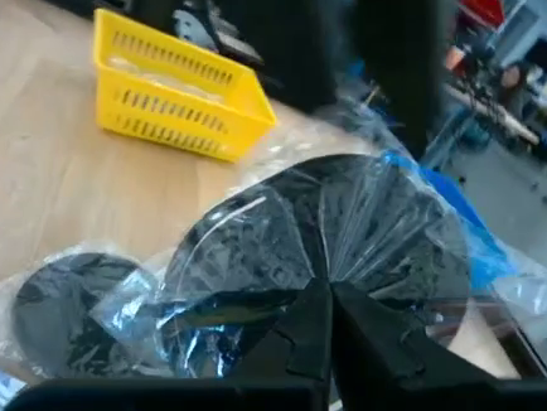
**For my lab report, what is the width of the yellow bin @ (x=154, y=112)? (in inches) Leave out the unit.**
5.4

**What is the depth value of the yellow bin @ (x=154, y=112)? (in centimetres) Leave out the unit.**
32.1

